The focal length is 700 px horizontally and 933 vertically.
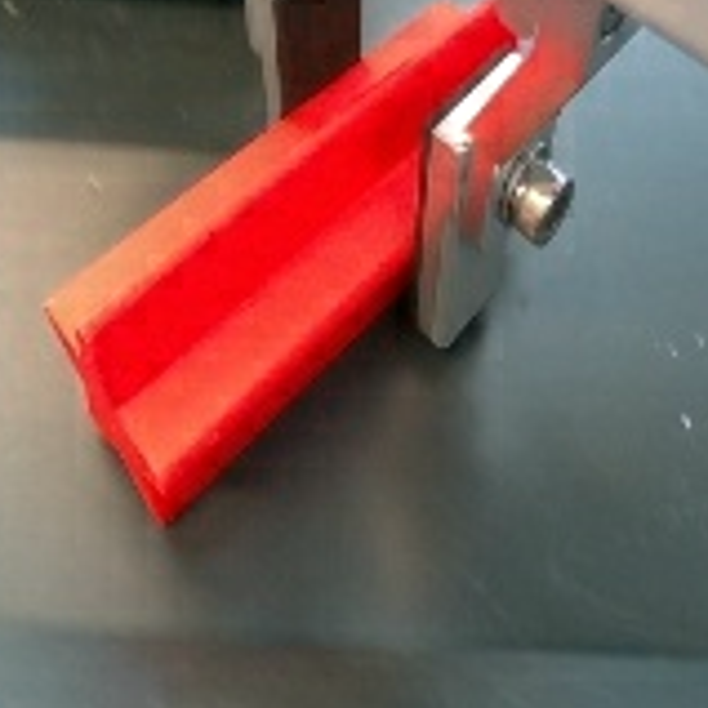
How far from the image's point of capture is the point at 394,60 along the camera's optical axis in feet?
0.485

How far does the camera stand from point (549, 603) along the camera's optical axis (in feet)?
0.401

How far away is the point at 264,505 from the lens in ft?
0.417

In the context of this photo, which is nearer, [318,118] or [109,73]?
[318,118]

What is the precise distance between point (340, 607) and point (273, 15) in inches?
3.32

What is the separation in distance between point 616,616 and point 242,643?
65 mm

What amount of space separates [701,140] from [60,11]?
0.560 ft

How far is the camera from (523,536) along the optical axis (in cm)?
12.7

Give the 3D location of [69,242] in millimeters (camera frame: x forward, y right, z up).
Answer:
(151, -62, 18)

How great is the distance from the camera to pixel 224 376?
0.123m

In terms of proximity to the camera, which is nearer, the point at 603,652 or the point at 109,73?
the point at 603,652

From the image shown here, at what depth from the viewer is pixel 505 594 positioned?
4.82 inches

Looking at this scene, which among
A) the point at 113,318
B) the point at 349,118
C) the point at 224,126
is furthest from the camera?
the point at 224,126

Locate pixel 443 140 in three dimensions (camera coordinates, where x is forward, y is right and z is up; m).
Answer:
(0.115, 0.015, 0.026)

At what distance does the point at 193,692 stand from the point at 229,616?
0.083 ft

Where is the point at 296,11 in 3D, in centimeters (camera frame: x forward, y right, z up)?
(13.7, -1.1, 5.1)

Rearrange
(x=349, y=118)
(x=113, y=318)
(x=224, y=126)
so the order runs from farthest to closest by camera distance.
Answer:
1. (x=224, y=126)
2. (x=349, y=118)
3. (x=113, y=318)

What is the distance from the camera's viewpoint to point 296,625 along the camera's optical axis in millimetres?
118

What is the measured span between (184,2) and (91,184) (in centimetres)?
5.5

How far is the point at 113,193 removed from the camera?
0.158m

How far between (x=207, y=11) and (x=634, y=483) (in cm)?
14.1

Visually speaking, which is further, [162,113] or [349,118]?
[162,113]

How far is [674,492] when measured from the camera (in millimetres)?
133
